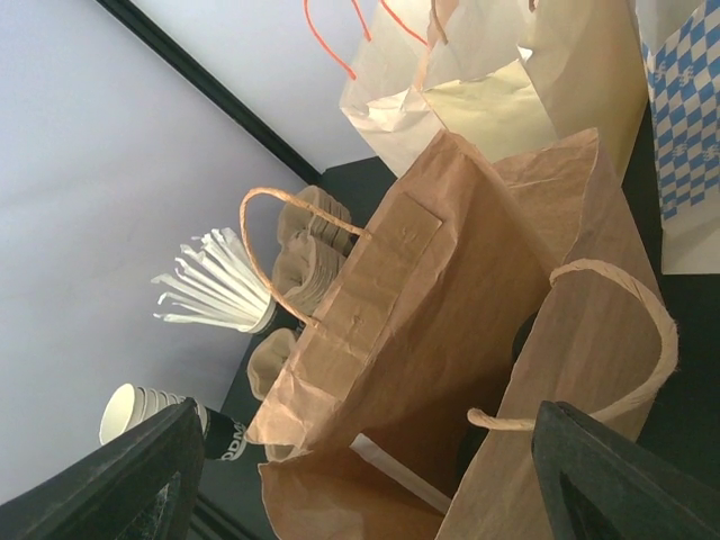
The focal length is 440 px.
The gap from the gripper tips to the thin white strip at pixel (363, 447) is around 25.9 centimeters.
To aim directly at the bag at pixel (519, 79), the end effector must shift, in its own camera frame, up.
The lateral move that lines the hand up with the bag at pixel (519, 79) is 12.9 centimeters right.
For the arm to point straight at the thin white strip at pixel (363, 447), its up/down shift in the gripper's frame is 19.5 centimeters down.
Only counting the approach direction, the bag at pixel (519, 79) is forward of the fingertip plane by 33.4 centimeters.
